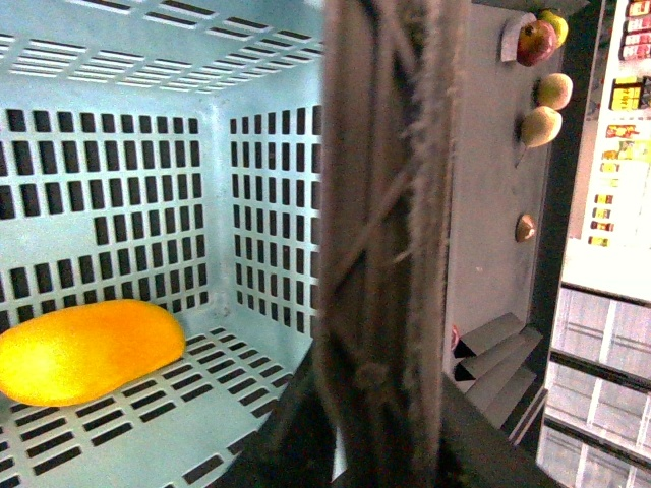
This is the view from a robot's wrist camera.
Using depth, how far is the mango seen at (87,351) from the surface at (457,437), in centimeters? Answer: 28.4 cm
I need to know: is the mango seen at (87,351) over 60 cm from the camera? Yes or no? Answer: no
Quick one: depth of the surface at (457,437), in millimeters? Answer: 65 mm
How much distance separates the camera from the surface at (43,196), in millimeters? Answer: 273 mm
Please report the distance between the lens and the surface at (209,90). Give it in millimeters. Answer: 319 mm
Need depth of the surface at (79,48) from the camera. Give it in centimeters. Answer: 20.3 cm
